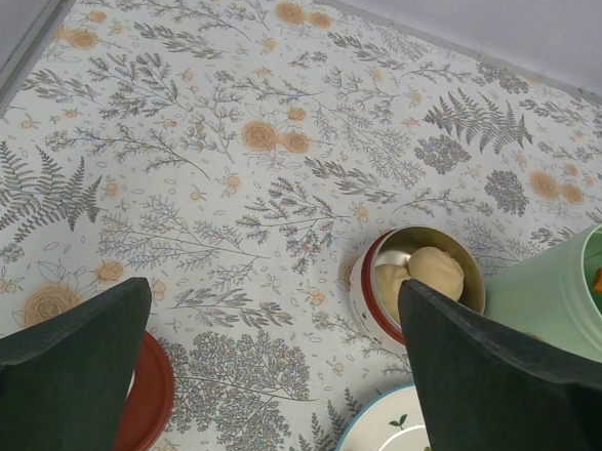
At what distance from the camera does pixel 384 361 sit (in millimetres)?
408

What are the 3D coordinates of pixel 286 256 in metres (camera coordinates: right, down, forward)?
(-0.014, 0.030, 0.427)

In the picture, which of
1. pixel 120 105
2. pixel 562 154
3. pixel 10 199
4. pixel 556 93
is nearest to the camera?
pixel 10 199

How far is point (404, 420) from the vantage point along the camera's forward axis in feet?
1.253

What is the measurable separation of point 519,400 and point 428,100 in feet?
1.769

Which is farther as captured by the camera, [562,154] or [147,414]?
[562,154]

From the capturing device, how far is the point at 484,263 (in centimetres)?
48.3

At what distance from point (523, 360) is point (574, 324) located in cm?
28.4

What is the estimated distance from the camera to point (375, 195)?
48.4 cm

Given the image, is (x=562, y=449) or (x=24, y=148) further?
(x=24, y=148)

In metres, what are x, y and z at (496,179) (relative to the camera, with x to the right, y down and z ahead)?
(0.236, -0.055, 0.540)

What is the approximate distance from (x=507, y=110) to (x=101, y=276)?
539 mm

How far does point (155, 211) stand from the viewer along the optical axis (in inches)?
16.17

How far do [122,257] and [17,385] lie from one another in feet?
1.088

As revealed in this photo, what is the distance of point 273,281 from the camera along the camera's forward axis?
0.412 m

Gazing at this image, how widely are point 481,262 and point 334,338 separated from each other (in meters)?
0.192

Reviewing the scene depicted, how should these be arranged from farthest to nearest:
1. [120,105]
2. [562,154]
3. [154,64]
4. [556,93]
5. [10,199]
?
[556,93] → [562,154] → [154,64] → [120,105] → [10,199]

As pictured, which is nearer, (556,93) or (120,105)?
(120,105)

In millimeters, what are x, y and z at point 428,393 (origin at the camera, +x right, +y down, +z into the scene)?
(35, 46, 122)

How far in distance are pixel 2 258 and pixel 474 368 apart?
39.2 centimetres

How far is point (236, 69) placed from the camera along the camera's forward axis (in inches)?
20.01

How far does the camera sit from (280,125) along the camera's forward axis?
0.490 meters

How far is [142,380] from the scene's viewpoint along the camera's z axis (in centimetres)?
34.0
